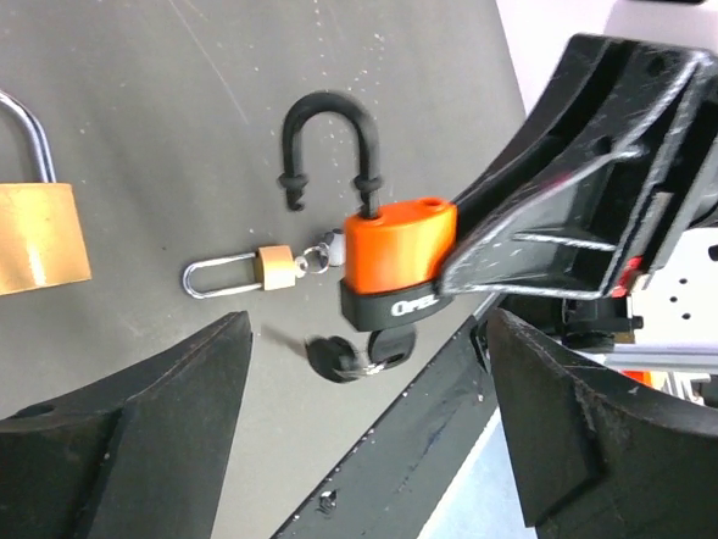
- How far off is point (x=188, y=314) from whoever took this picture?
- I'd say 11.6 in.
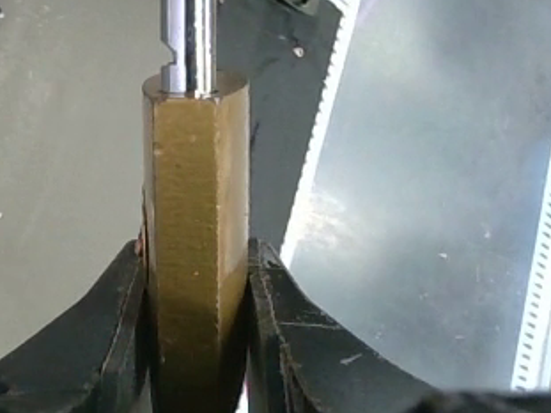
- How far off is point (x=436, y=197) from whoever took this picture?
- I'd say 25.9 in.
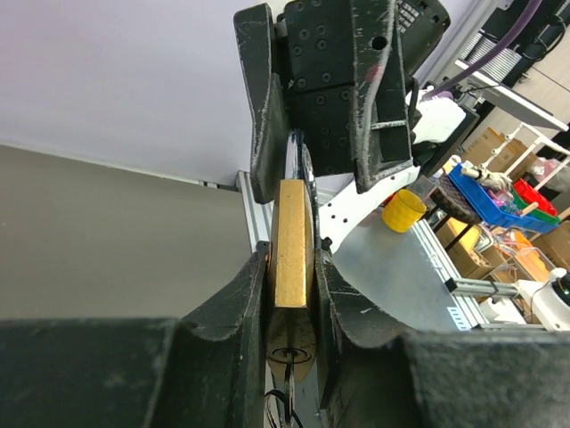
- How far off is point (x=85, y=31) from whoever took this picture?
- I'd say 21.5 in.
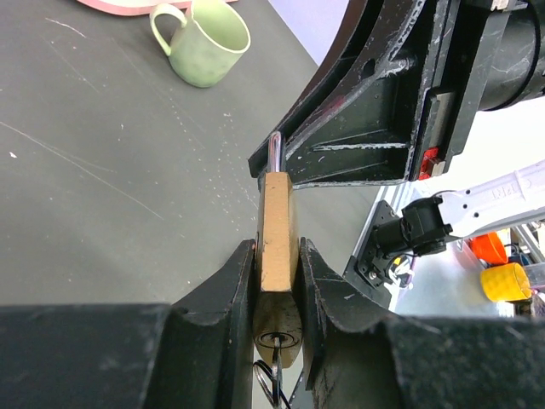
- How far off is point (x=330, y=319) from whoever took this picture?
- I'd say 2.6 in.
